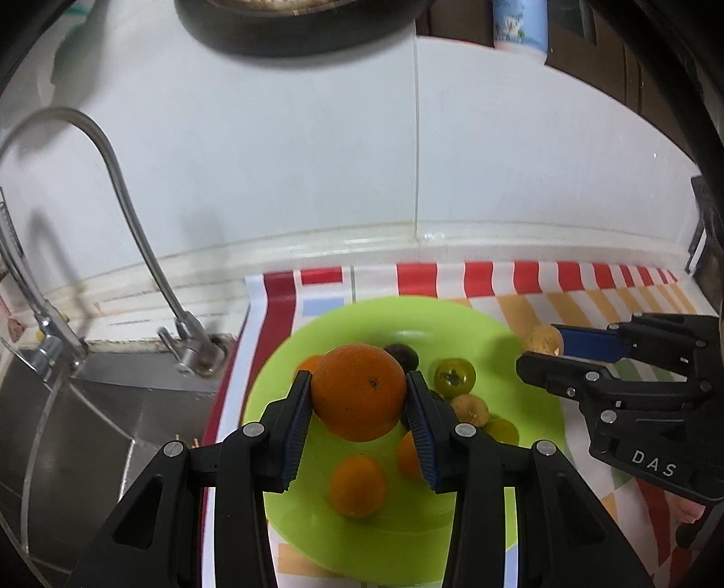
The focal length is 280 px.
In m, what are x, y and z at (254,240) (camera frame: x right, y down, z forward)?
(-0.108, -0.068, 0.267)

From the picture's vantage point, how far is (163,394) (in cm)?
22.1

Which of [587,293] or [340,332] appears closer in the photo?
[340,332]

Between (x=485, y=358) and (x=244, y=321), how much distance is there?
9.02 inches

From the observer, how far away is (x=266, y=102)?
6.94 inches

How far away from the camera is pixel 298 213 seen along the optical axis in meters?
0.252

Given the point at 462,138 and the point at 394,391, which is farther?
the point at 462,138

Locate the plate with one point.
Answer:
(521,344)

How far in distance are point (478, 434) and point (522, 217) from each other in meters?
0.278

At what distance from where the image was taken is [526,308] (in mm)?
252

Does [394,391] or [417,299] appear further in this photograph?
[417,299]

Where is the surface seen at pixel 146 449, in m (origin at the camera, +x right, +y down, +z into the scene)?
(-0.199, 0.134, 0.177)

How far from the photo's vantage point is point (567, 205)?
0.247 m

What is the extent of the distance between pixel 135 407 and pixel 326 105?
0.343 m

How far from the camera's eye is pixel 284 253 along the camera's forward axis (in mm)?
270

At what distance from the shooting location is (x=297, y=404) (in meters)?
0.087

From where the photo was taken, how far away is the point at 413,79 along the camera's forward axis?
0.169m

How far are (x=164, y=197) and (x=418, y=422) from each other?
29.9 cm
